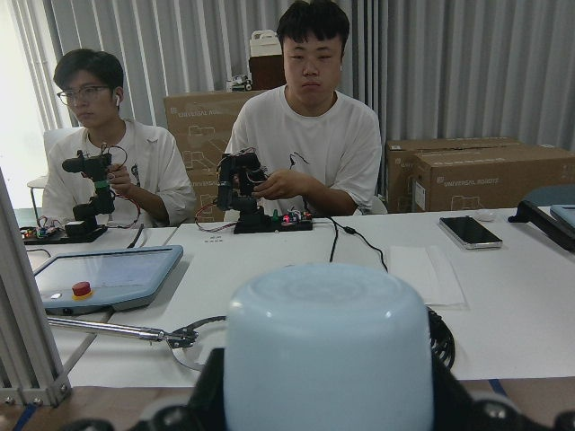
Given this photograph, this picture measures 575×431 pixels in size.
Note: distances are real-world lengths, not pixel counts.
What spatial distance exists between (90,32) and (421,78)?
2406mm

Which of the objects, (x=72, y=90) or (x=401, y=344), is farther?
(x=72, y=90)

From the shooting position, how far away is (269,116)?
136.1 centimetres

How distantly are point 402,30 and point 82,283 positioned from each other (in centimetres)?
293.4

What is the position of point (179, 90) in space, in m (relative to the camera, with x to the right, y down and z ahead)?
(-0.830, -0.901, 3.045)

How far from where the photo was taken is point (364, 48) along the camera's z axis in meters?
3.019

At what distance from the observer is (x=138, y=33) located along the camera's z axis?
2.911 meters

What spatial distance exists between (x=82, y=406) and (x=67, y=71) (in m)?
1.055

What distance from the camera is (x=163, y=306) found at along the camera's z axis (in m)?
0.736

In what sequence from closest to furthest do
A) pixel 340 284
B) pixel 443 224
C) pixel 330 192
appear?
pixel 340 284 < pixel 443 224 < pixel 330 192

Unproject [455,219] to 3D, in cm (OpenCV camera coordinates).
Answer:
(39.3, 1.6, 100.4)

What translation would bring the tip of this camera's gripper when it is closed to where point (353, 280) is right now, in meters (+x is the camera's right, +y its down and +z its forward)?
(0.008, -0.039, -0.030)

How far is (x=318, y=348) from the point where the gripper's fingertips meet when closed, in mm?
64

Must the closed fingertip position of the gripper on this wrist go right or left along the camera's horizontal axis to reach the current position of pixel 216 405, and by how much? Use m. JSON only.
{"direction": "left", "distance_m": 0.034}

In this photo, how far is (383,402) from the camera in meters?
0.105

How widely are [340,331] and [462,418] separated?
4.4 cm

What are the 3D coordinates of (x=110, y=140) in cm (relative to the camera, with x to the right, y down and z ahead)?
(-58.6, -23.5, 134.1)

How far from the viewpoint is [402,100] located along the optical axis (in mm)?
3166

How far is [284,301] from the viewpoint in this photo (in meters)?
0.114

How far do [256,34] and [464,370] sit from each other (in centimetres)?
250.0

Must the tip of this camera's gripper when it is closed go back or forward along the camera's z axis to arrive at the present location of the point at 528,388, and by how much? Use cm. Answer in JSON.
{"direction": "forward", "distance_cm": 25.6}

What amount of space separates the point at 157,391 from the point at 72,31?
124.81 inches

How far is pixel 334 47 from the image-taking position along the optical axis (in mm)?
1178

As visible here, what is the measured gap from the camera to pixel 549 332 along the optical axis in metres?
0.609

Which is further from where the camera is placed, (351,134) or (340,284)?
(351,134)

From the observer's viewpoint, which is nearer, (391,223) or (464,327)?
(464,327)

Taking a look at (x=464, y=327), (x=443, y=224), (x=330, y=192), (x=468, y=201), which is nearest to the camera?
(x=464, y=327)
